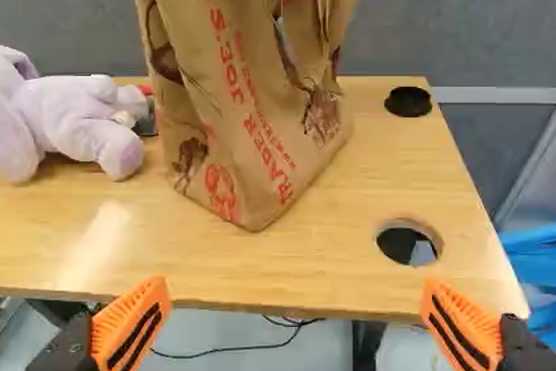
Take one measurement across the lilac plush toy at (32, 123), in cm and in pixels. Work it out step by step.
Actual span ≈ 16.9 cm
Endpoints: (16, 181), (47, 76)
Span in pixels = √((47 − 16)² + (181 − 76)²) = 109 px
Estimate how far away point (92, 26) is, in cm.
75.2
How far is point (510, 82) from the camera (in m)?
0.754
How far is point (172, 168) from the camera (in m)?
0.435
